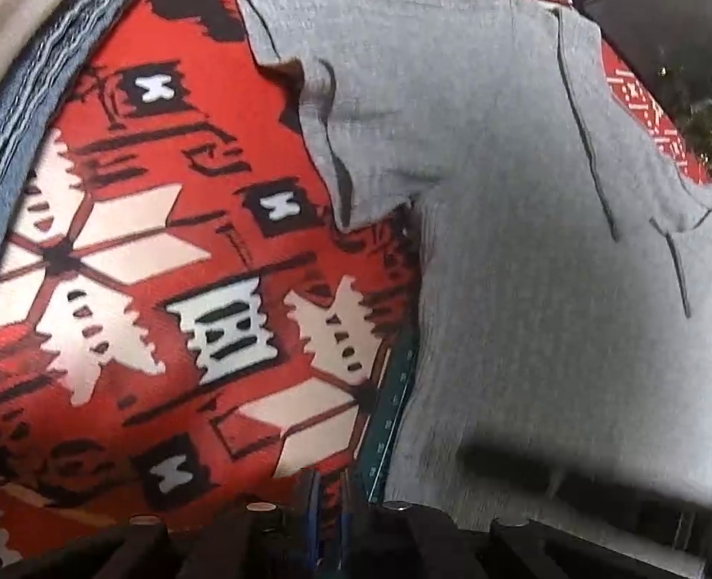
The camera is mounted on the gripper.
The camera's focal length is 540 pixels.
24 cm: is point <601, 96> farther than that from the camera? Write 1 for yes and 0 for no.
1
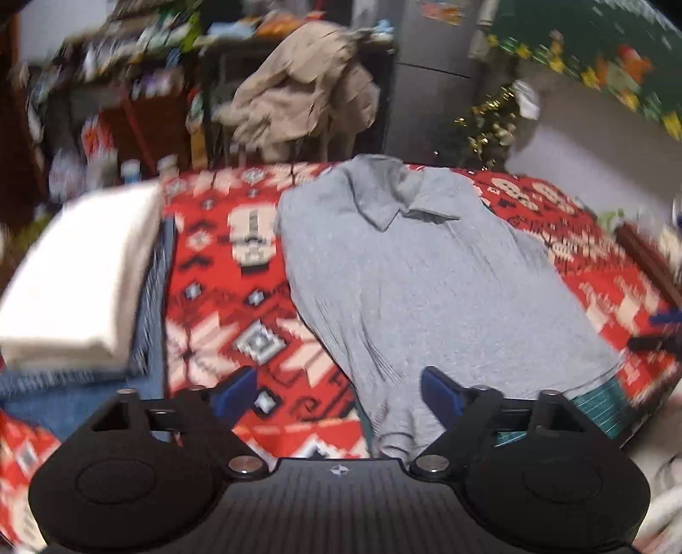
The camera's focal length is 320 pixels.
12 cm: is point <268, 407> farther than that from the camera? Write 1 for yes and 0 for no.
1
